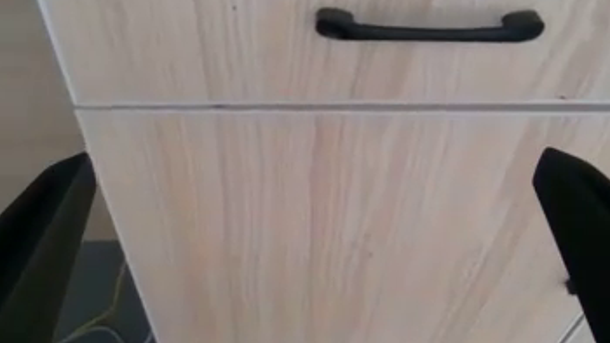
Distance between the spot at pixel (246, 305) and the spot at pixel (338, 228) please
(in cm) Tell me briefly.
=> I'd say 15.2 centimeters.
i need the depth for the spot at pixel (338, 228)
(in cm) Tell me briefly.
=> 46.8 centimeters from the camera.
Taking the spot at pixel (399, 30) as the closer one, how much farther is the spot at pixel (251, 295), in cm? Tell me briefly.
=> 22.9 centimeters more distance.
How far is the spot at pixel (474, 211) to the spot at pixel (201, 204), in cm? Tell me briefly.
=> It comes to 21.4 centimeters.
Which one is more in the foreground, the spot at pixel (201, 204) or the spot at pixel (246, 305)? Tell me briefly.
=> Looks like the spot at pixel (201, 204).
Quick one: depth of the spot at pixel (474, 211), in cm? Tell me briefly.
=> The camera is 45.8 centimeters from the spot at pixel (474, 211).
